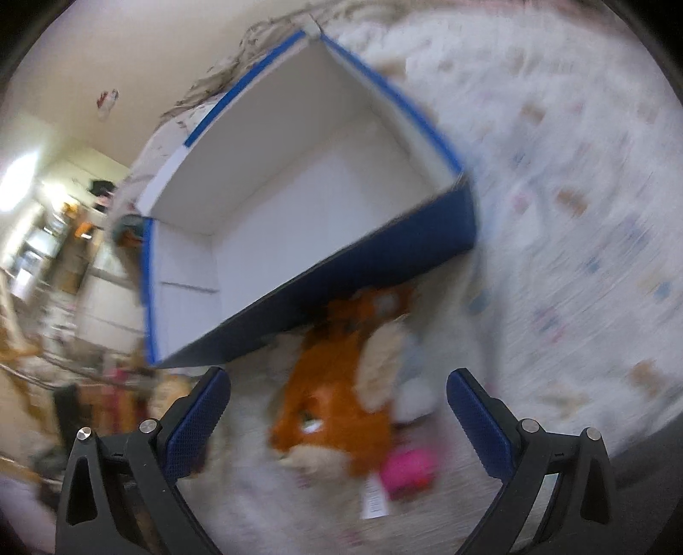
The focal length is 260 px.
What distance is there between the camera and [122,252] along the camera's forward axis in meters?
0.557

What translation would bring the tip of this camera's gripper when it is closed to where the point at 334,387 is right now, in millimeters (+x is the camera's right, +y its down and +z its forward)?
(-4, 16, 17)

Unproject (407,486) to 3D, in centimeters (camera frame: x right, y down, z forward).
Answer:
(4.4, 12.4, 13.4)

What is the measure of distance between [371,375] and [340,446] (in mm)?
43

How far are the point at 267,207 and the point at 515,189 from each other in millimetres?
291

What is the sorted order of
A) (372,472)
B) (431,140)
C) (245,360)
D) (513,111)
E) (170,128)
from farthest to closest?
(170,128)
(245,360)
(513,111)
(372,472)
(431,140)

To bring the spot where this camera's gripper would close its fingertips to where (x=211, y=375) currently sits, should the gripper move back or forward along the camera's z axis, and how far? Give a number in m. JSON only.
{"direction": "back", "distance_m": 0.034}

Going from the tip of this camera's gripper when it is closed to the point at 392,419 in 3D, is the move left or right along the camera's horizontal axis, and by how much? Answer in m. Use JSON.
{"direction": "right", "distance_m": 0.030}

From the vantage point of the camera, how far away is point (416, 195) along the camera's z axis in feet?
0.726

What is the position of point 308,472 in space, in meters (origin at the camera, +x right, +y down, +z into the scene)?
(-0.019, 0.108, 0.135)

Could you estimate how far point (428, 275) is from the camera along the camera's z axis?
0.667ft

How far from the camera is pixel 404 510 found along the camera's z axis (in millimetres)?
140

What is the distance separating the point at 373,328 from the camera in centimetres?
15.3

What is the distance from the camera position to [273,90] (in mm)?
207

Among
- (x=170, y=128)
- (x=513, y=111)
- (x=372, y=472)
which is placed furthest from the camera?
(x=170, y=128)

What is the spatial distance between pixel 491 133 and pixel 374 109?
0.139 m

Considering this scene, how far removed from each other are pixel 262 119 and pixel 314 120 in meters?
0.063

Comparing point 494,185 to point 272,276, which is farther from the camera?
point 272,276

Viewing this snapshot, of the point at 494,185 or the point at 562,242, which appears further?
the point at 494,185

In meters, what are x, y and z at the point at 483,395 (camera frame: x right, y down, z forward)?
(0.052, 0.036, 0.080)

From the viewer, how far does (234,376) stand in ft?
0.987

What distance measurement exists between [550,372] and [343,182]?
25.9 cm

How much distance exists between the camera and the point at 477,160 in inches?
7.82

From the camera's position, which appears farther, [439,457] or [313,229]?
[313,229]

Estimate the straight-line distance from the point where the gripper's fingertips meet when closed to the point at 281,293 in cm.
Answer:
5.2

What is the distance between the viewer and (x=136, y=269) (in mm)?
620

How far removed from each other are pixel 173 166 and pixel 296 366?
459 mm
